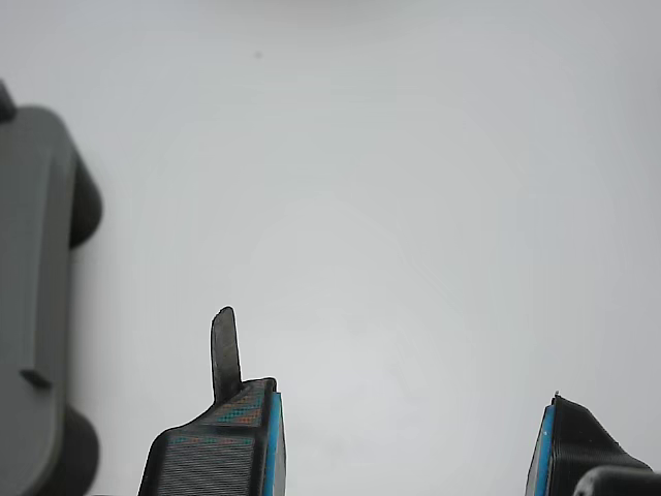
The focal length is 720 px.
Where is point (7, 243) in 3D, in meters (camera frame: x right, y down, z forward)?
(-0.135, -0.009, 0.258)

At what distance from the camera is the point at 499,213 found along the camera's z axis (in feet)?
1.053

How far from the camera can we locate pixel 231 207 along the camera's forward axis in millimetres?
322

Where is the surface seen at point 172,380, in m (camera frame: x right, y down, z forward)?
(-0.070, 0.048, 0.286)

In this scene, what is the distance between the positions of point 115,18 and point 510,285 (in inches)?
10.60

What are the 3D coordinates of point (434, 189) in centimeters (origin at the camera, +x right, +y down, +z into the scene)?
(4.2, -3.4, 32.6)

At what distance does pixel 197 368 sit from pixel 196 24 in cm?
19.8

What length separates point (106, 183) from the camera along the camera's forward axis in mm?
329

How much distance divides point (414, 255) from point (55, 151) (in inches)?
6.40

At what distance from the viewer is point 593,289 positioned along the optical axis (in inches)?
12.00

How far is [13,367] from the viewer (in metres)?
0.233

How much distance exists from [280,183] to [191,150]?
0.159ft

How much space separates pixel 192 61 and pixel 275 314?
0.152 metres

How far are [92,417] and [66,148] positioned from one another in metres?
0.114

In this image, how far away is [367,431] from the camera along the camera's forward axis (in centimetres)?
27.9

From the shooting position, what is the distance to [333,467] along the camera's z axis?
0.893ft

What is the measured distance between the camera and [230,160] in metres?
0.333

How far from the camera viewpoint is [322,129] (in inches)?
13.40
